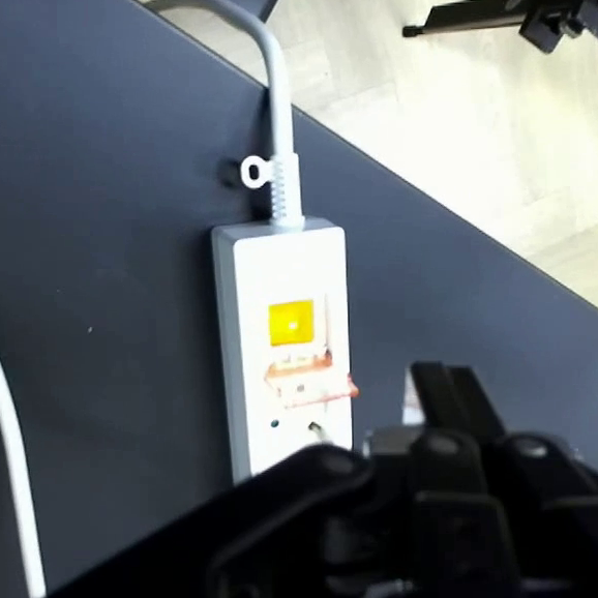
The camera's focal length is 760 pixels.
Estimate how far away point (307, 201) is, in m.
0.351
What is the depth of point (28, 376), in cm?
32.7
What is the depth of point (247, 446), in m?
0.339
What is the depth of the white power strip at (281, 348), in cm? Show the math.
Actual size ≈ 5.6 cm
Opposite edges: (223, 354), (348, 343)
Apparent size = √((348 − 223)² + (354 − 343)²) = 125 px
Depth = focal length × actual size ÷ apparent size = 760 × 5.6 ÷ 125 = 34.0 cm
